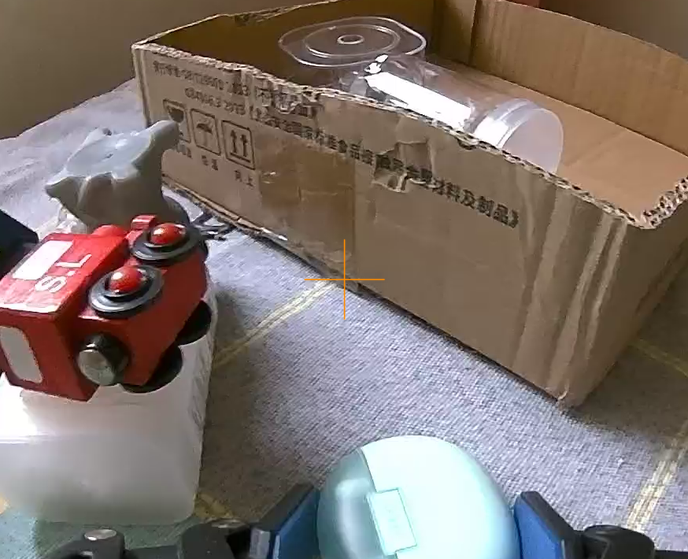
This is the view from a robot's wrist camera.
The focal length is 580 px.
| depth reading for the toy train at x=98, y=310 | 5.0 inches |
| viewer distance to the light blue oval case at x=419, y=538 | 4.6 inches |
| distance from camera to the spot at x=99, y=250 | 5.7 inches |
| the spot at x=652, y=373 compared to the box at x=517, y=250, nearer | the box at x=517, y=250 |
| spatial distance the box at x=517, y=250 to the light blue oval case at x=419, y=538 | 3.5 inches |
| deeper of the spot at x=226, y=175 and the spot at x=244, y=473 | the spot at x=226, y=175 |
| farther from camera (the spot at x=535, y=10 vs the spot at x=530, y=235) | the spot at x=535, y=10 |
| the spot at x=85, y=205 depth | 7.0 inches |
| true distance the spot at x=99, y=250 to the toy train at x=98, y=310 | 1.0 inches |
